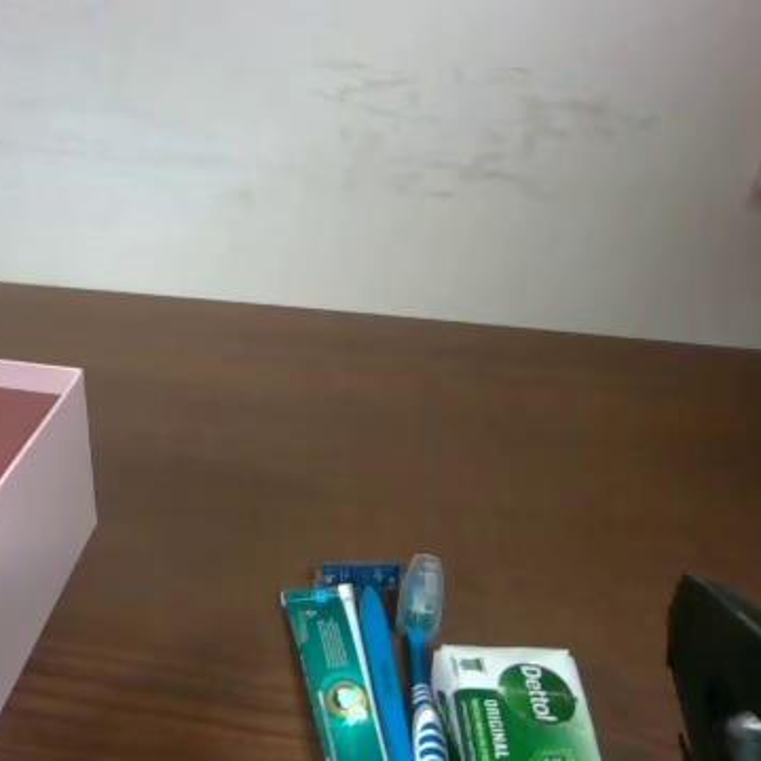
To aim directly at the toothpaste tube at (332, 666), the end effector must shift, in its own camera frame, down.
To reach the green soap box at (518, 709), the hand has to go right.
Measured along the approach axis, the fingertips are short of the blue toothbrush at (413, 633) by 150 millimeters.
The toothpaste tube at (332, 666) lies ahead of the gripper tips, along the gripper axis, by 129 millimeters.
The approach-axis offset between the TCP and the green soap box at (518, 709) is 101 millimeters.
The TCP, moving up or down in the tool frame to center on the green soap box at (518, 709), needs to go 137 millimeters down.
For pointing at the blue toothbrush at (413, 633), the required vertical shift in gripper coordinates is down.
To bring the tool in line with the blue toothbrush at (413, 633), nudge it right.
